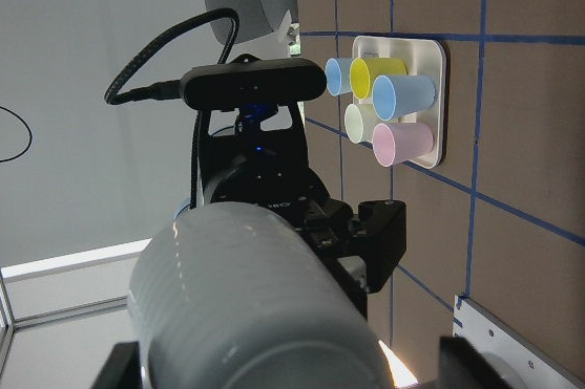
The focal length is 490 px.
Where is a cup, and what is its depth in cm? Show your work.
Location: (399, 143)
Endpoints: (373, 144), (433, 144)
Span in the image = 433 - 373 = 60 px
Real span ≈ 10.1 cm
Distance = focal length × real span / span in the image = 490 × 10.1 / 60 = 82.5 cm
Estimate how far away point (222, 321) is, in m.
0.13
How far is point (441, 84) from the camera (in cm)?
79.9
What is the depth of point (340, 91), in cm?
99.0
